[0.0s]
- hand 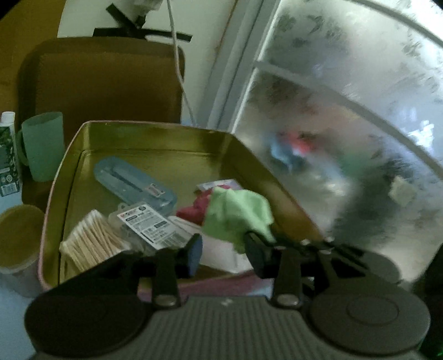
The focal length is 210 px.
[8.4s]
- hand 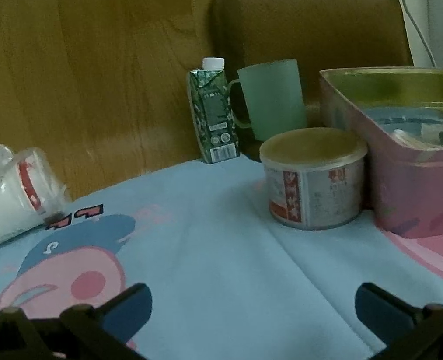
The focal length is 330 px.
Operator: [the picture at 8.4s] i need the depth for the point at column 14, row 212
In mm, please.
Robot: 292
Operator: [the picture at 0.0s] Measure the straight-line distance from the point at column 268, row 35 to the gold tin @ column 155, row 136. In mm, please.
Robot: 373
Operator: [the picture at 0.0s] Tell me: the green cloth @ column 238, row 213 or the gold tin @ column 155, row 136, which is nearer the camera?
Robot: green cloth
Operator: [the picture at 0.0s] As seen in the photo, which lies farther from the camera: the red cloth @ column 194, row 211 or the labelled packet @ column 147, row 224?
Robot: red cloth
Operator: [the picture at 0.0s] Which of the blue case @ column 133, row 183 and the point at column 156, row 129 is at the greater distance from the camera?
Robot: point at column 156, row 129
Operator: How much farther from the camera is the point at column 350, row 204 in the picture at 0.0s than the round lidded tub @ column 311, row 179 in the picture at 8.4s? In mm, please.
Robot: 196
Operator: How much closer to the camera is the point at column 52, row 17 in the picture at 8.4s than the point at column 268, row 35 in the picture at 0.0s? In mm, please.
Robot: 69
